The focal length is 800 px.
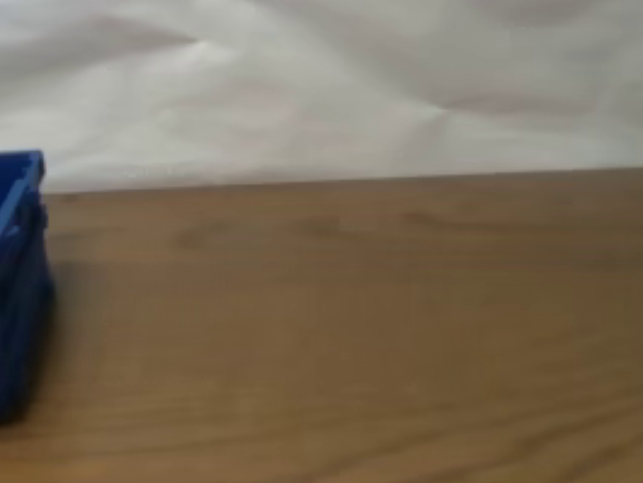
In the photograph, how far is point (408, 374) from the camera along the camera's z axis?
16.28 inches

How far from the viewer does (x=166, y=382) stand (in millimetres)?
403

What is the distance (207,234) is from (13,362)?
20.8cm

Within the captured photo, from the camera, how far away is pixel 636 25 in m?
0.616

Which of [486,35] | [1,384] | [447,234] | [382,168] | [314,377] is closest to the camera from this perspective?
[1,384]

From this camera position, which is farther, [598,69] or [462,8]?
[598,69]

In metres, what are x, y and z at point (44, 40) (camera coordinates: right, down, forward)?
(-0.195, -0.141, 0.551)

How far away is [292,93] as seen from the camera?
0.600 m

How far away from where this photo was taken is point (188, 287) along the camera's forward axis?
0.490m

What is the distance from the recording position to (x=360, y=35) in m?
0.588

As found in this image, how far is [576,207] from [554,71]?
107 mm

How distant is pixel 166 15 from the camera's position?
557 millimetres

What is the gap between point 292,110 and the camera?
0.606 meters

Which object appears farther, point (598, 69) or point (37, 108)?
point (598, 69)

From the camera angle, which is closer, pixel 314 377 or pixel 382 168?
pixel 314 377

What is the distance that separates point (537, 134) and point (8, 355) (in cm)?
45.1

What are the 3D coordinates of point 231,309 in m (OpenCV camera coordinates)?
(-0.054, 0.040, 0.468)

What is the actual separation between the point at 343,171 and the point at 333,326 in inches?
8.32

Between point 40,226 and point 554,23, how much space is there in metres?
0.399

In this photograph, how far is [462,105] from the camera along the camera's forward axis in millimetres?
628

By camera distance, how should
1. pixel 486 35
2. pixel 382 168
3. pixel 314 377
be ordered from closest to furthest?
1. pixel 314 377
2. pixel 486 35
3. pixel 382 168

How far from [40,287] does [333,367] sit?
171 mm

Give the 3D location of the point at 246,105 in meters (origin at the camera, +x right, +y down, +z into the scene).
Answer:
(-0.058, -0.101, 0.599)
